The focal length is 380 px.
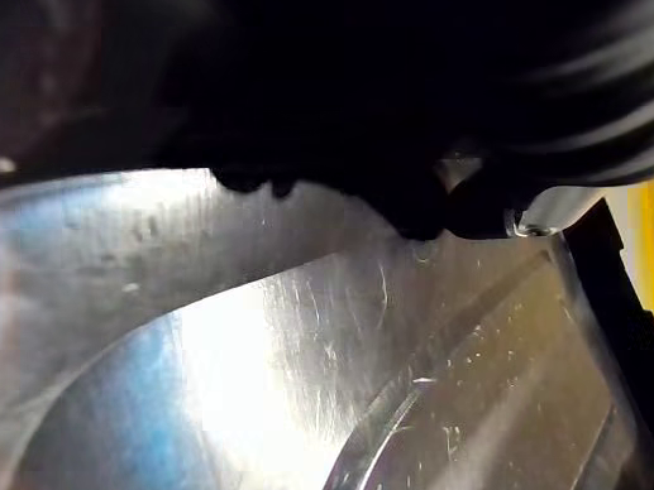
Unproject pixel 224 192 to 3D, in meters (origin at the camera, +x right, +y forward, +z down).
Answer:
(-0.021, 0.082, -0.011)

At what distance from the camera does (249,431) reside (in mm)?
77

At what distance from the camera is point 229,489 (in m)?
0.074

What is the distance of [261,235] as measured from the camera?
0.277 ft

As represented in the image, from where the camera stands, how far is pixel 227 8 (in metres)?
0.067

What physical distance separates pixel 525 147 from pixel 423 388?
0.234 feet

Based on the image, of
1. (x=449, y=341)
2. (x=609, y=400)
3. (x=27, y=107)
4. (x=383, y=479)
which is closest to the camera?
(x=27, y=107)

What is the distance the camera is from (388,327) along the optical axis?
105 mm

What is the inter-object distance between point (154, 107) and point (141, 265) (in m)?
0.030

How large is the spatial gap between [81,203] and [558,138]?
0.087 metres

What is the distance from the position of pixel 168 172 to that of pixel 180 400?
43mm

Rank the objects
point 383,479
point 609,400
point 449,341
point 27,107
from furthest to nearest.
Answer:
point 609,400
point 449,341
point 383,479
point 27,107

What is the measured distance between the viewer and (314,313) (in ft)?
0.295

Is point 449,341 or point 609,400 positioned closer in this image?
point 449,341

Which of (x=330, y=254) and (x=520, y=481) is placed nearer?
(x=330, y=254)

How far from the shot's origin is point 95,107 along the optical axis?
0.235 feet

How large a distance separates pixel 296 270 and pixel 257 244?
1.1cm

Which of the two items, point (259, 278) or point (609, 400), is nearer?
point (259, 278)

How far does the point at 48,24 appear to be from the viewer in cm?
6.6

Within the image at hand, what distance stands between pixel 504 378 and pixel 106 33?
0.477 ft

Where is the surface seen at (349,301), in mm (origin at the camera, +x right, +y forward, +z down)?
(6, 98, 15)

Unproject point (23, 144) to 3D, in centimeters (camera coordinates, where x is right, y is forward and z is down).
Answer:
(-4.9, 6.6, -1.6)

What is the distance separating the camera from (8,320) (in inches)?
2.50
